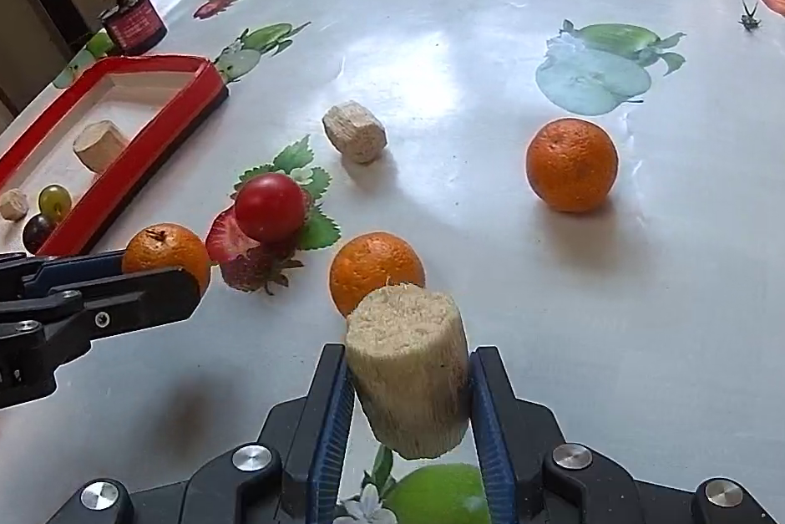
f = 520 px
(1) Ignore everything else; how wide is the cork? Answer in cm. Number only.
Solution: 2.6
